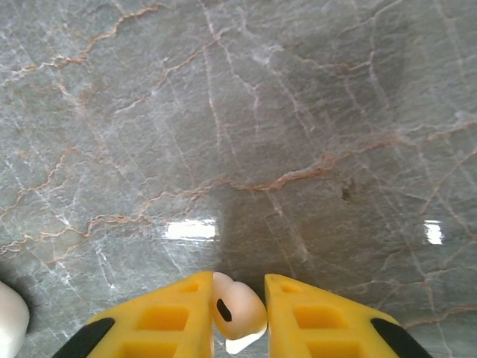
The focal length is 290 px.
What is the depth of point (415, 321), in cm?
8.3
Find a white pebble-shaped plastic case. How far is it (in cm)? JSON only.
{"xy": [13, 309], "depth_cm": 12.7}
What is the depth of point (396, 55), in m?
0.064
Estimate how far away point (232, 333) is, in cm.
8.3
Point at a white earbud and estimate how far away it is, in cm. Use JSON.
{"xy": [239, 312], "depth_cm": 8.3}
